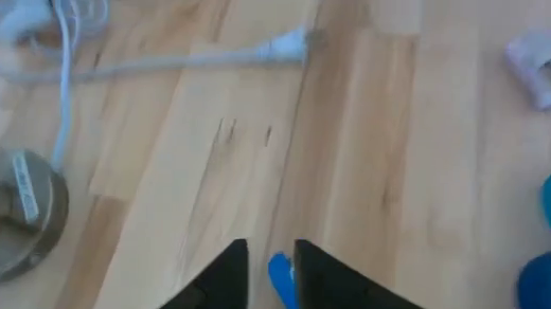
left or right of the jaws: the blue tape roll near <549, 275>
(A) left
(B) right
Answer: B
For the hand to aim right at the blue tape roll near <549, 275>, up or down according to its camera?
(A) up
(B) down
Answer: B
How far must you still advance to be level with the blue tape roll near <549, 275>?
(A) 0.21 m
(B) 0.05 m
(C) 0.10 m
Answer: B
